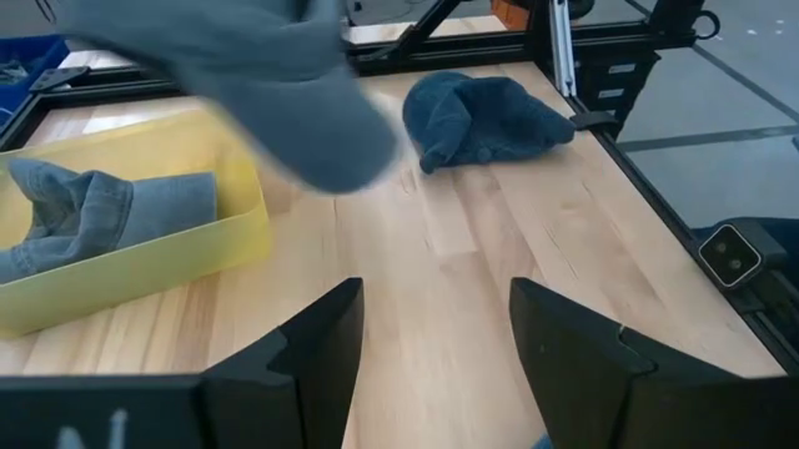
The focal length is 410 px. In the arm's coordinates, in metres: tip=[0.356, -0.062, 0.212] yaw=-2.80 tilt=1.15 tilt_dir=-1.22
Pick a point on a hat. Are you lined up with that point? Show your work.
Hat: at (478, 122)
Spot straight below the gripper: below the picture
Error right in the picture ≈ 0.079 m
Error up in the picture ≈ 0.386 m
Picture right, in the arm's axes = (cos(yaw), sin(yaw)) = (cos(-2.80), sin(-2.80)) = (-0.942, -0.335)
Picture up, in the arm's axes = (-sin(yaw), cos(yaw)) = (0.335, -0.942)
Move = error right × picture right + error up × picture up = 0.079 × (-0.942, -0.335) + 0.386 × (0.335, -0.942) = (0.055, -0.390) m
Target = tip + move = (0.356, -0.062) + (0.055, -0.390) = (0.411, -0.452) m
Distance to move = √(0.055² + (-0.390)²) = 0.394 m
Lined up (within 0.02 m)? 0.394 ≥ 0.02, so no
